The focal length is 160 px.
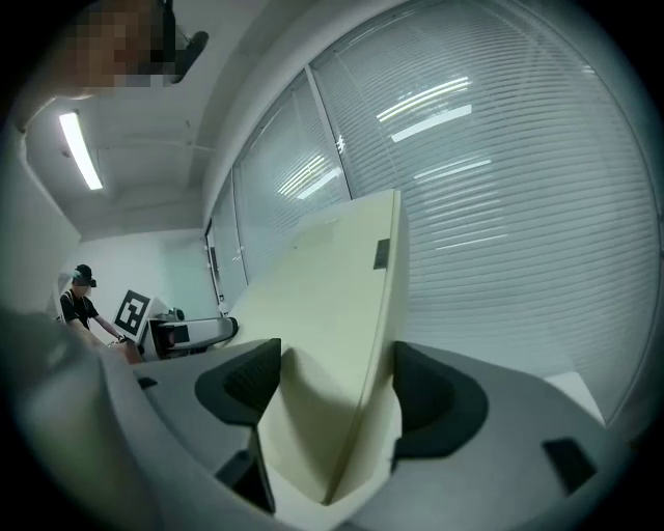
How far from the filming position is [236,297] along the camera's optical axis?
153.6 centimetres

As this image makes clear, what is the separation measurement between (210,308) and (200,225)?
1.669 metres

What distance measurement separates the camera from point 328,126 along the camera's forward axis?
53.1 centimetres

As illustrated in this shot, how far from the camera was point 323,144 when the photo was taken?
1.874ft

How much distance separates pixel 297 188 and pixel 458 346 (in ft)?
2.924

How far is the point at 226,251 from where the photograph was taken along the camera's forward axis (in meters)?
1.571

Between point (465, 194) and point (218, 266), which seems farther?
point (218, 266)

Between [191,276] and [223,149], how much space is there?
89.87 inches

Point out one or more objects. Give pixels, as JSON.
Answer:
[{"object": "folder", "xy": [332, 342]}]

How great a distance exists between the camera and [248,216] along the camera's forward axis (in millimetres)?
1087

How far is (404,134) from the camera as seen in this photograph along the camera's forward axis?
1.253ft

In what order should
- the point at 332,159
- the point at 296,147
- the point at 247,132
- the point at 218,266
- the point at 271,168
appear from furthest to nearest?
the point at 218,266 → the point at 247,132 → the point at 271,168 → the point at 296,147 → the point at 332,159

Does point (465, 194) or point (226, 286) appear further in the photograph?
point (226, 286)

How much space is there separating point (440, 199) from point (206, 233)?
3.521 m

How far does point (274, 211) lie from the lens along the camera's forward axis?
2.779 ft

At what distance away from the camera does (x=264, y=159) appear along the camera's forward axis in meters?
0.882

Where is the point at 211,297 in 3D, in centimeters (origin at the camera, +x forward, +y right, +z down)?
(253.0, -234.3, 64.7)

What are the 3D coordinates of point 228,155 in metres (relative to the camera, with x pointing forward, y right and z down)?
(1.308, -1.130, -1.175)
